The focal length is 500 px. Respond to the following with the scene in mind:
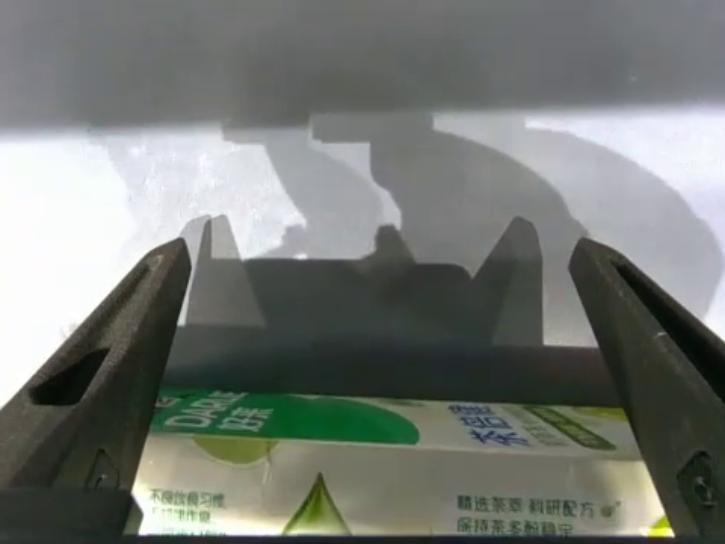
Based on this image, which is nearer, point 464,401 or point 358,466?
point 358,466

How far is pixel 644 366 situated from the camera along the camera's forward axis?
96 mm

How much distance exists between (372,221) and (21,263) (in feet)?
0.357

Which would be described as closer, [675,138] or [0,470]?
[0,470]

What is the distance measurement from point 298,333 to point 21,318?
85mm

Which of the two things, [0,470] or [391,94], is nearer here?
[0,470]

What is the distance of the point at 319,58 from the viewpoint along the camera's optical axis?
0.153 metres

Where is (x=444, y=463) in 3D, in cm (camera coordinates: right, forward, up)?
(1.7, 10.4, -4.0)

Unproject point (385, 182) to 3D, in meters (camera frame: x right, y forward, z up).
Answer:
(0.007, 0.150, 0.027)

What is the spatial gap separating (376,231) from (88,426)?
0.094m

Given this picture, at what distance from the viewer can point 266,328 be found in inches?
5.85

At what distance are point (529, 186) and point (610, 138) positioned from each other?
1.12 inches

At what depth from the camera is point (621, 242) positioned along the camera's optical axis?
5.79 inches

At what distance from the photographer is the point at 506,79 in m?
0.152

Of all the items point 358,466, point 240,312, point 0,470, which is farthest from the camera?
point 240,312

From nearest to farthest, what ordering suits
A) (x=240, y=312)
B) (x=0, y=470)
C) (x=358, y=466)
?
(x=0, y=470) < (x=358, y=466) < (x=240, y=312)

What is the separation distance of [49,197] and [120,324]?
0.082m

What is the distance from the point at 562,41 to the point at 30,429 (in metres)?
0.166

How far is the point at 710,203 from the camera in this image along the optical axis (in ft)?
0.486

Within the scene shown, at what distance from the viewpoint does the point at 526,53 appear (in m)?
0.152

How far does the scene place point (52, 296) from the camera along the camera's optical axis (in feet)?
0.482

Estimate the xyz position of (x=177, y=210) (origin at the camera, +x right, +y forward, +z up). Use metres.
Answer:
(-0.057, 0.149, 0.019)

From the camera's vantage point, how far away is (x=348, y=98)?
0.152 metres
